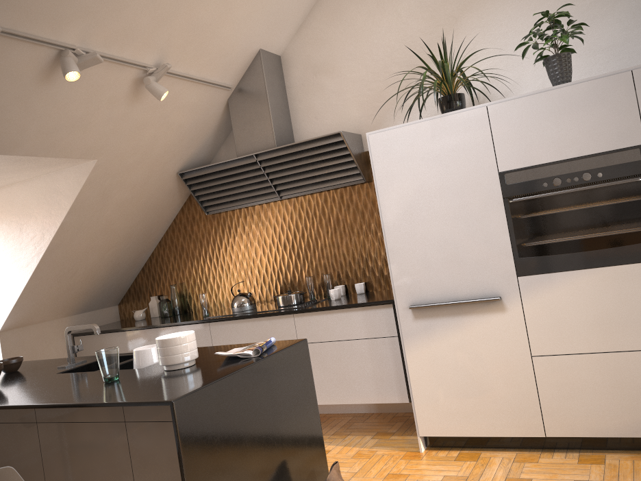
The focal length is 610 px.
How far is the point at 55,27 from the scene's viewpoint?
10.5 ft

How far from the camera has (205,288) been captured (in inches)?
214

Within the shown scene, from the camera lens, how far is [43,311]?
16.6 feet

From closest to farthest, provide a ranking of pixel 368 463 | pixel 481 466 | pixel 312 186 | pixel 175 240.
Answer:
pixel 481 466, pixel 368 463, pixel 312 186, pixel 175 240

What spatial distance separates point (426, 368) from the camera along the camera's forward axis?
12.2ft

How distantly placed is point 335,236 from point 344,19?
5.51 ft

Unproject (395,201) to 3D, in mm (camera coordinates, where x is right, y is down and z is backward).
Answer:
(461, -238, -3726)

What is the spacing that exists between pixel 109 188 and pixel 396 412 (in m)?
2.75

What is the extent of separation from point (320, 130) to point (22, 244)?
2448 millimetres

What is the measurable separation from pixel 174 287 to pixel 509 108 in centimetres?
339

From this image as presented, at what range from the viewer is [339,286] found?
4.80 meters

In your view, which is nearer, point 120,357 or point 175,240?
point 120,357

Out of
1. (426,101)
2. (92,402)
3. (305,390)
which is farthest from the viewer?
(426,101)

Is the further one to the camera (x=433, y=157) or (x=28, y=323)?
(x=28, y=323)

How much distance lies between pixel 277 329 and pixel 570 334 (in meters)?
1.99

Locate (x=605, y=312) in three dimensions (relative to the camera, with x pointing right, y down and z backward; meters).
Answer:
(1.51, 0.38, -3.24)

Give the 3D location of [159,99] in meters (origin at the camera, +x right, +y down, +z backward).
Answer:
(-1.04, -0.91, -3.87)

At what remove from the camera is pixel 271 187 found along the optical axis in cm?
490

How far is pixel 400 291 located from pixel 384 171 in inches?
29.4

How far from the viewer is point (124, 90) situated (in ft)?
12.8

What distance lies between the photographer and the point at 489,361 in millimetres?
3544

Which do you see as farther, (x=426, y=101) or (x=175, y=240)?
(x=175, y=240)

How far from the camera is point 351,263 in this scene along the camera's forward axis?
476cm
